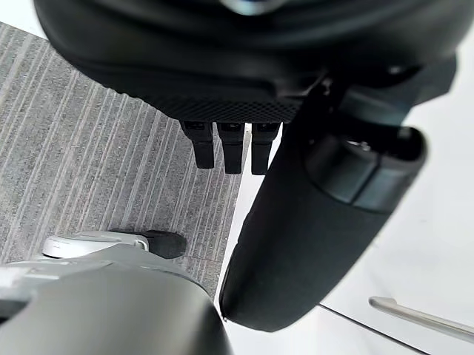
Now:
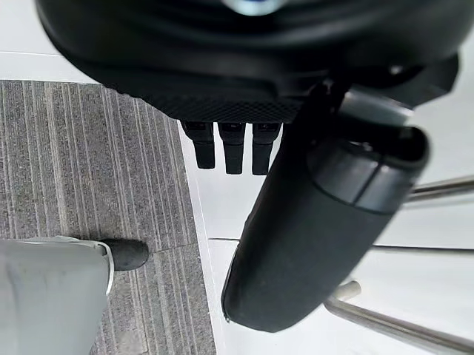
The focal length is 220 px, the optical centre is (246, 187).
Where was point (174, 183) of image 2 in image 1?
[224, 204]
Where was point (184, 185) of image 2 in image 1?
[231, 208]
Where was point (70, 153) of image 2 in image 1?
[159, 150]
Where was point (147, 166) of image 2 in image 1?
[210, 182]
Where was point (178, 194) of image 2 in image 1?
[223, 214]
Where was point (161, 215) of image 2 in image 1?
[203, 226]
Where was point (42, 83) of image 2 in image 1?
hidden
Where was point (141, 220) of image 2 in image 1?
[187, 224]
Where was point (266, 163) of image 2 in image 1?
on the gripper
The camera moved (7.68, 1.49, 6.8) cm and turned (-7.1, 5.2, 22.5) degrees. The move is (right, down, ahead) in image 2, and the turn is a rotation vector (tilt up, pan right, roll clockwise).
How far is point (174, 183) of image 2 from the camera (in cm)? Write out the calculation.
Match in image 1: (224, 204)
Lens distortion: small
Without the rotation = (224, 204) rotated by (7.1, -5.2, -22.5) degrees = (207, 188)
Parallax in x = 207 - 174 = 33 px
Pixels from centre = 207 - 246 = -39 px
Depth = (focal length * move right - pixels from centre * move ahead) / parallax = (220 * 7.68 - (-39) * 6.8) / 33 = (1689.6 - (-265.2)) / 33 = 1954.8 / 33 = 59.2 cm
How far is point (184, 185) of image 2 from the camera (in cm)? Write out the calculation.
Match in image 1: (231, 208)
Lens distortion: small
Without the rotation = (231, 208) rotated by (7.1, -5.2, -22.5) degrees = (215, 189)
Parallax in x = 215 - 184 = 31 px
Pixels from centre = 215 - 246 = -31 px
Depth = (focal length * move right - pixels from centre * move ahead) / parallax = (220 * 7.68 - (-31) * 6.8) / 31 = (1689.6 - (-210.8)) / 31 = 1900.4 / 31 = 61.3 cm
